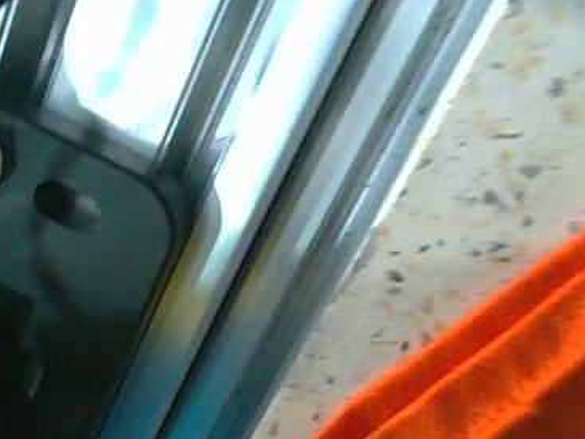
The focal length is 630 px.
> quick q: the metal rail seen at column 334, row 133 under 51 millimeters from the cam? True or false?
False
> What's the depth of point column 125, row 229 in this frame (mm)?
It's 105 millimeters away.
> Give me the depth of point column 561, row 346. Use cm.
I'd say 10.3 centimeters.
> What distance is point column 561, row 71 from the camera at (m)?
Around 0.096 meters.
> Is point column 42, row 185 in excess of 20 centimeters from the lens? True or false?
False
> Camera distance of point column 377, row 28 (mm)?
That's 99 millimeters.
